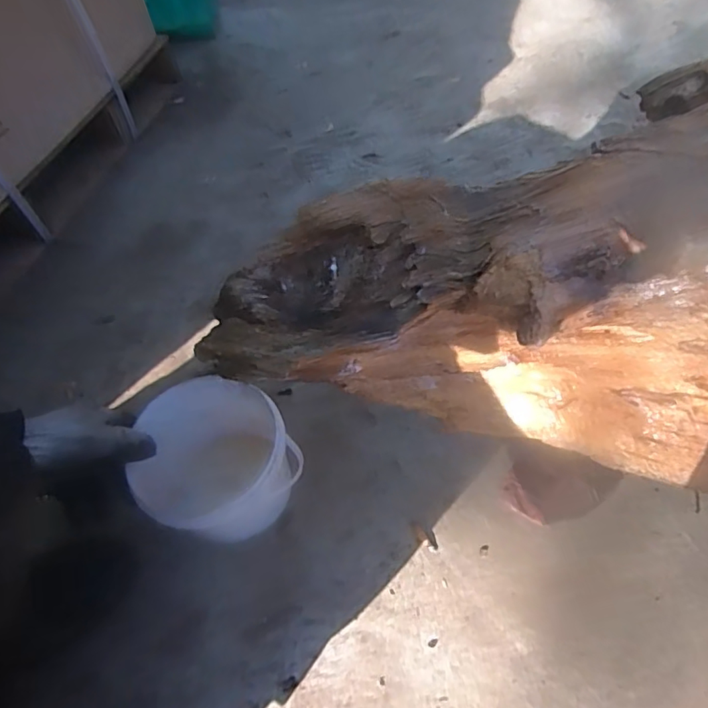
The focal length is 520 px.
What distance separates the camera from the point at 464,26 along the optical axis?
1.318 m

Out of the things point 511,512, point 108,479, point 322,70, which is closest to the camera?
point 108,479

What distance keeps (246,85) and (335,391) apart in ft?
2.885

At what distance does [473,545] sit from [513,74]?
1.108m

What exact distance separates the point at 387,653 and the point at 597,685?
23.0 cm

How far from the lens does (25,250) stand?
93.4cm

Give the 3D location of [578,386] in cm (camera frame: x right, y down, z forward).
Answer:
(14.8, 2.1, 33.2)

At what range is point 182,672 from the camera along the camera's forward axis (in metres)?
0.601

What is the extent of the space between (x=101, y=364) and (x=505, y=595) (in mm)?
649

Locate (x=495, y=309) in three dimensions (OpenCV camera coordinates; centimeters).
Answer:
(7.7, -2.4, 27.3)

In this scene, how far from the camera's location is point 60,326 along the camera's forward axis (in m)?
0.863

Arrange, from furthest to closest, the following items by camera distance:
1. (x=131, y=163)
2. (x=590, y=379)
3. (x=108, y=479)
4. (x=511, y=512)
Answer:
(x=131, y=163)
(x=511, y=512)
(x=108, y=479)
(x=590, y=379)

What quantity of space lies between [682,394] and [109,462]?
501 millimetres

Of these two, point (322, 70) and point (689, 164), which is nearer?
point (689, 164)

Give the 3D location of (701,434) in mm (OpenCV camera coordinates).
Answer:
(200, 46, 285)

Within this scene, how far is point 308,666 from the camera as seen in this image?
1.956 feet

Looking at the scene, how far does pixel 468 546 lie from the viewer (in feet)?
2.104

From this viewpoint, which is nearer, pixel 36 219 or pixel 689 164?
pixel 689 164

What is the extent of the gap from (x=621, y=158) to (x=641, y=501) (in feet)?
1.792

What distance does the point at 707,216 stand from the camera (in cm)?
23.5

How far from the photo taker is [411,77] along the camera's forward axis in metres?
1.212

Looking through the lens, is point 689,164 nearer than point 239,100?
Yes

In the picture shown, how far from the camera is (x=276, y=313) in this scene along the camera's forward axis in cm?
31.6
